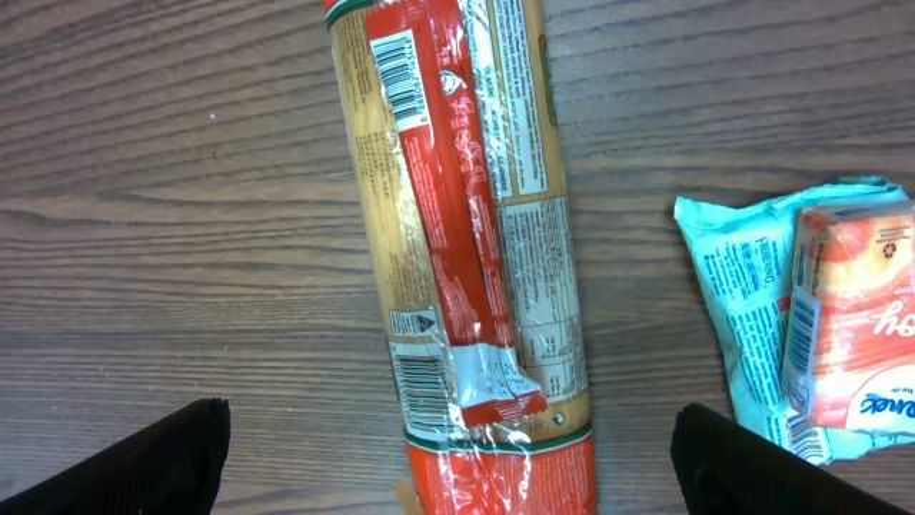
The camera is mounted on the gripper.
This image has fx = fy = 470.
the packet at (849, 351) ↔ the barcode at (395, 47) distance: 7.2 inches
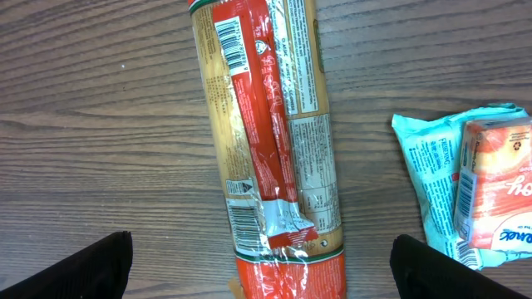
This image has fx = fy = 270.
the barcode at (228, 27) ↔ the packet at (494, 200) distance: 7.1 inches
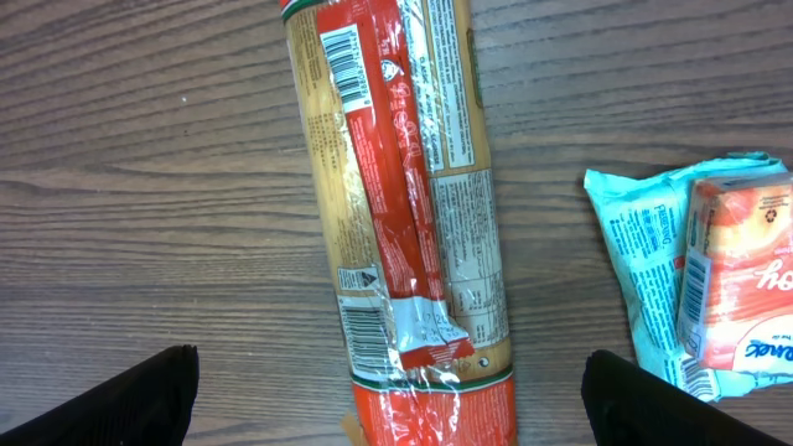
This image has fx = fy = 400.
the barcode at (340, 41) ↔ the packet at (736, 302) distance: 7.2 inches
